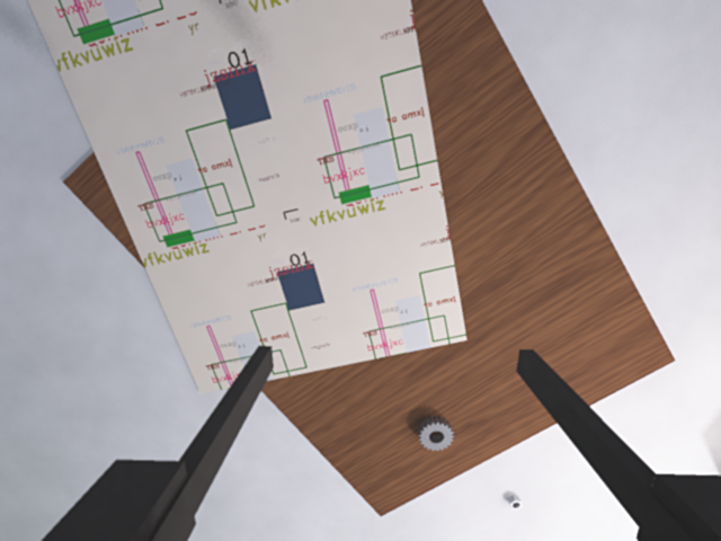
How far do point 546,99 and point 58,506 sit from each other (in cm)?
51.0

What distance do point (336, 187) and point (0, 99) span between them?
0.700 feet

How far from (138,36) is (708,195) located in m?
0.363

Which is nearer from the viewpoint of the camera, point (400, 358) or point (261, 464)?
point (400, 358)

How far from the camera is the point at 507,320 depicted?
8.73 inches

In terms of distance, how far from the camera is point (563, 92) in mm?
184

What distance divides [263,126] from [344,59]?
0.204 ft

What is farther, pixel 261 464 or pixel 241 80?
pixel 261 464

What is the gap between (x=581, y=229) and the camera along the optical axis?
20.3 centimetres

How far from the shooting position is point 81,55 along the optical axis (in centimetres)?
18.1

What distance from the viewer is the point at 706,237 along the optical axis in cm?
20.5

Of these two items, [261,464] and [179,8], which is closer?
[179,8]

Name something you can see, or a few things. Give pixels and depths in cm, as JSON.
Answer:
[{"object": "gear", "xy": [437, 438], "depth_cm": 24.5}, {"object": "nut", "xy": [515, 502], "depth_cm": 26.3}]

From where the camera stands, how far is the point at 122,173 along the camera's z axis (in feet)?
0.652

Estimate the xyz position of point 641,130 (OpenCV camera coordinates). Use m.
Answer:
(0.172, -0.086, 0.188)

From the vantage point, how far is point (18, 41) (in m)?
0.181

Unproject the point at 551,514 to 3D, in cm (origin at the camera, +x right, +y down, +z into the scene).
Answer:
(16.9, 21.6, 27.2)

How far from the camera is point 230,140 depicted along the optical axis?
0.631 feet
